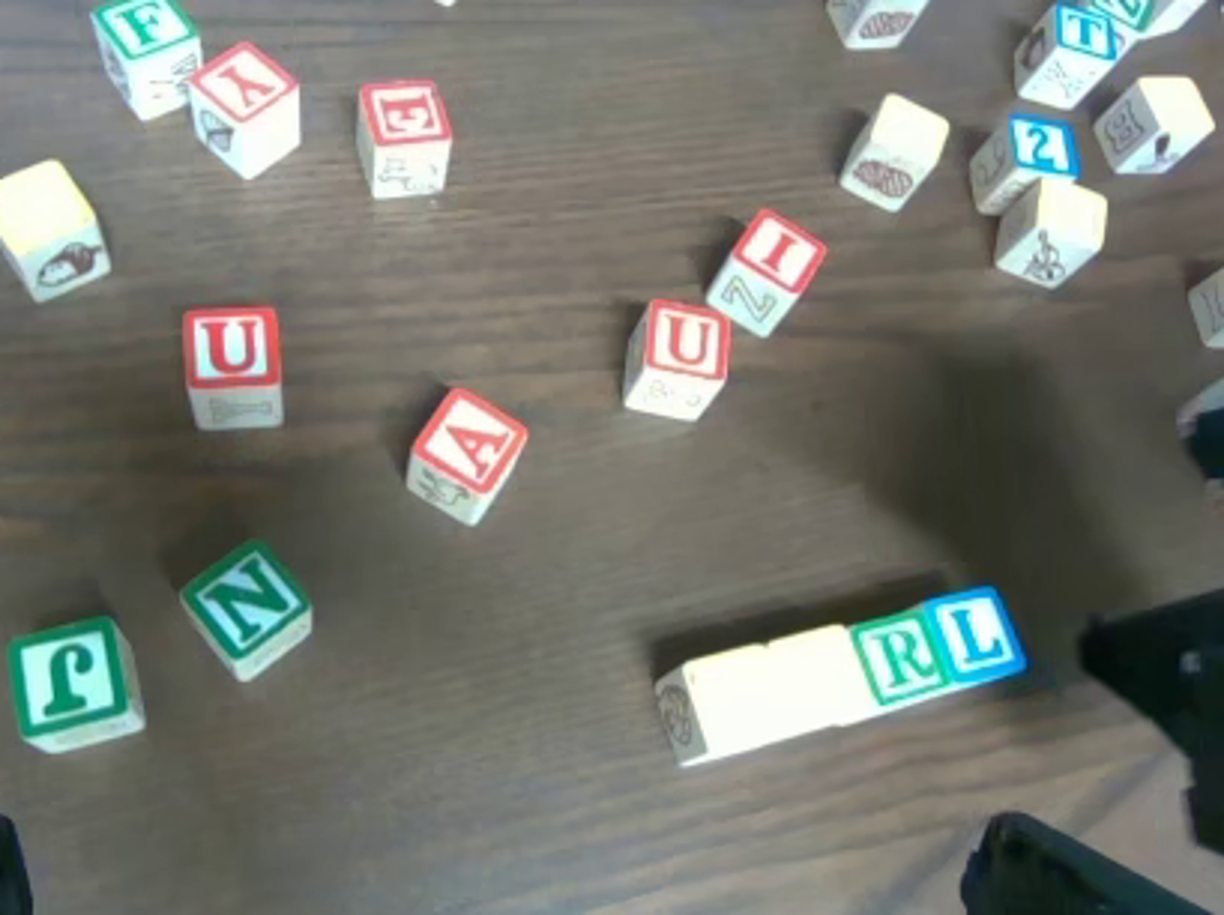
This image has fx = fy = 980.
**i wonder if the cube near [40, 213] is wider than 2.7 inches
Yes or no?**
no

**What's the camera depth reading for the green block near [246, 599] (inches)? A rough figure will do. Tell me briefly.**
Close to 11 inches.

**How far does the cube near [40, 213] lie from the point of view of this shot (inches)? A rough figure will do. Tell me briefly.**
Estimated at 13 inches.

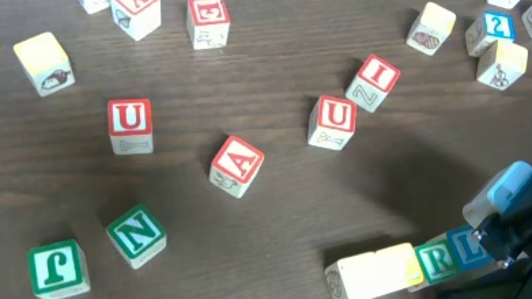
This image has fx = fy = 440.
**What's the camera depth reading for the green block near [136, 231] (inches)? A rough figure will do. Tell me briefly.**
Close to 11 inches.

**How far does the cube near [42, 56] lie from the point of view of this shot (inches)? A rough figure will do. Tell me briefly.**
Estimated at 13 inches.

